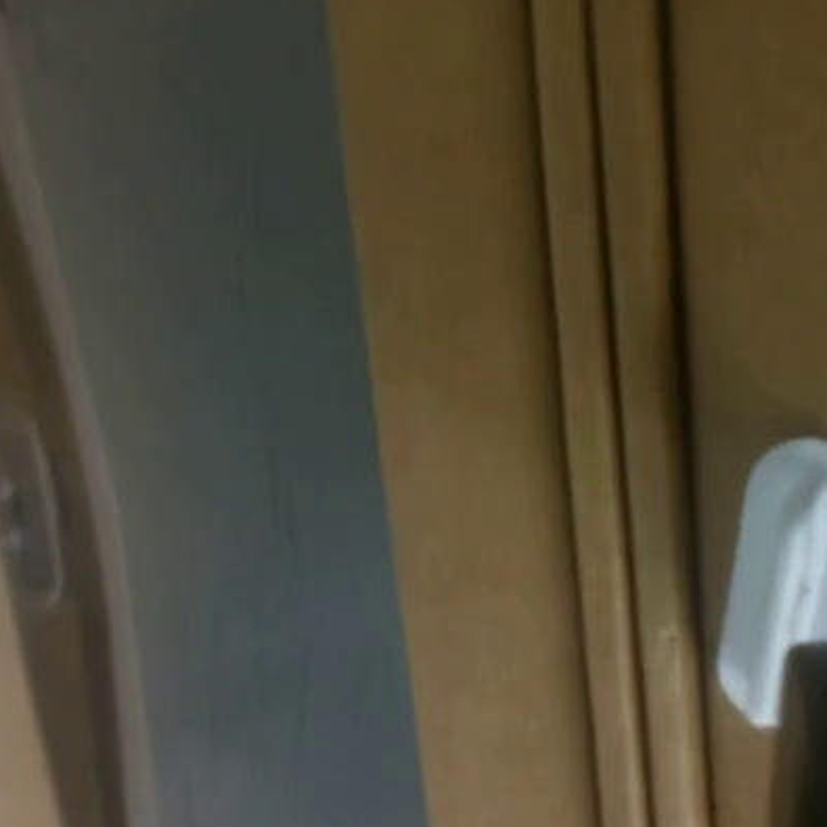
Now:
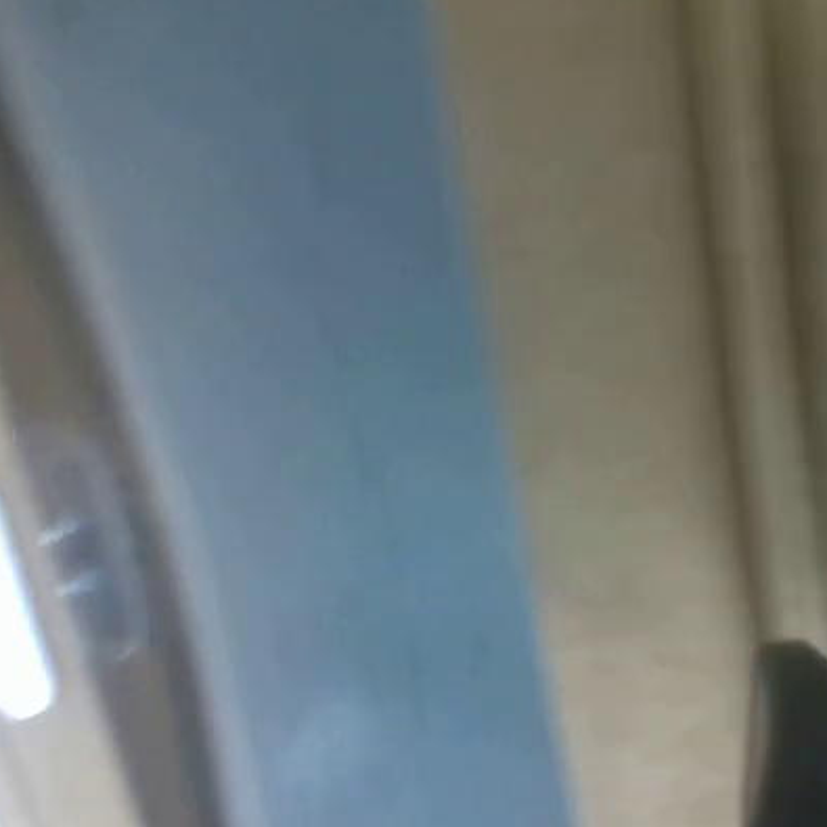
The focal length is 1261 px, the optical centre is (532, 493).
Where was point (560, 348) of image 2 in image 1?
[432, 365]
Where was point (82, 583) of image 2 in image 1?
[13, 539]
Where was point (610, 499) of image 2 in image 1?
[463, 489]
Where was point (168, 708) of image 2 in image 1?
[77, 656]
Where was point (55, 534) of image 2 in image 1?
out of view
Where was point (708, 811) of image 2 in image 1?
[524, 755]
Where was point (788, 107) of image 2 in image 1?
[615, 197]
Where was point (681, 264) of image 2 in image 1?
[530, 308]
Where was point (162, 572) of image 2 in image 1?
[84, 536]
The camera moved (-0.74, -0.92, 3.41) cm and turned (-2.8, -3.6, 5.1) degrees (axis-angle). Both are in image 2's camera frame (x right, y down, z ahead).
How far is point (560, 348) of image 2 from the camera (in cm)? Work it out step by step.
In image 1: (432, 365)
Lens distortion: small
Without the rotation = (432, 365) rotated by (2.8, 3.6, -5.1) degrees = (497, 309)
Shift in x = 497 - 560 = -63 px
Pixels from centre = 497 - 532 = -35 px
Depth = (focal length * move right - pixels from centre * move ahead) / shift = (1261 * (-0.74) - (-35) * 3.41) / (-63) = (-933.14 - (-119.35)) / (-63) = -813.79 / (-63) = 12.9 cm
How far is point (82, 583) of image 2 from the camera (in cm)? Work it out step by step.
In image 1: (13, 539)
Lens distortion: small
Without the rotation = (13, 539) rotated by (2.8, 3.6, -5.1) degrees = (107, 518)
Shift in y = 518 - 583 = -65 px
Pixels from centre = 518 - 493 = 25 px
Depth = (focal length * move down - pixels from centre * move ahead) / shift = (1261 * (-0.92) - 25 * 3.41) / (-65) = (-1160.12 - 85.25) / (-65) = -1245.37 / (-65) = 19.2 cm
